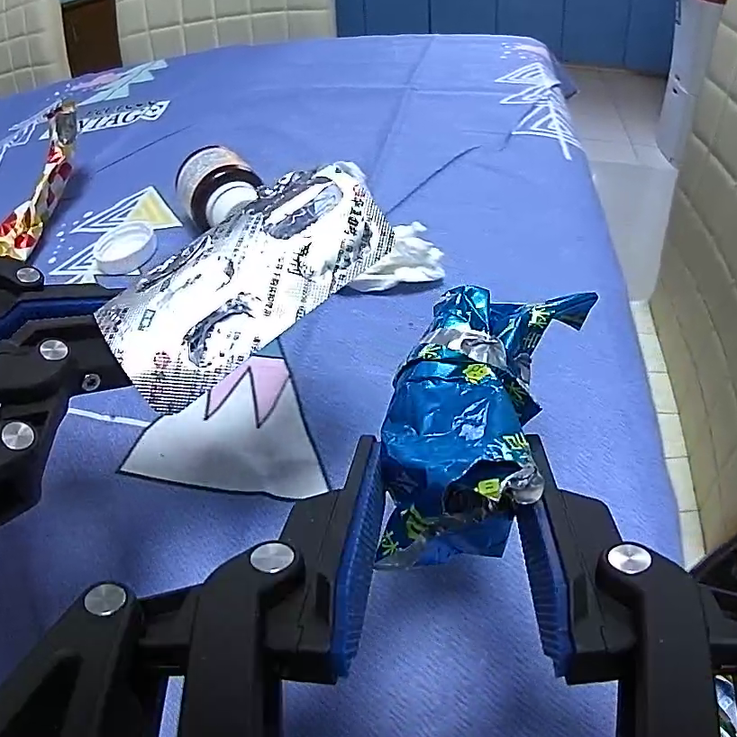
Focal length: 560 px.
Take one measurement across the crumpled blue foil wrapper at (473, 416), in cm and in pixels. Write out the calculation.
True size ≈ 6.5 cm
Opposite edges: (432, 564), (505, 303)
Apparent size = √((505 - 432)² + (564 - 303)²) = 271 px
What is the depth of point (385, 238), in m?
0.140
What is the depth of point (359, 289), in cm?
26.0
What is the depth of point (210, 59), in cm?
59.7
